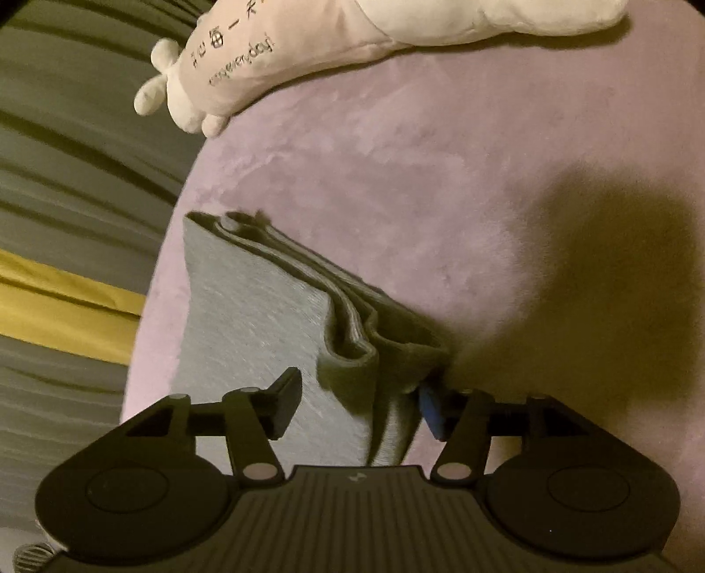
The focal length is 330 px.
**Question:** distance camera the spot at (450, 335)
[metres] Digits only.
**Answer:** 0.150

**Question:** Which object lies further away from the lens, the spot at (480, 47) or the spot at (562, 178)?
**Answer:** spot at (480, 47)

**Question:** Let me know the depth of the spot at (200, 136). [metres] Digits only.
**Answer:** 0.973

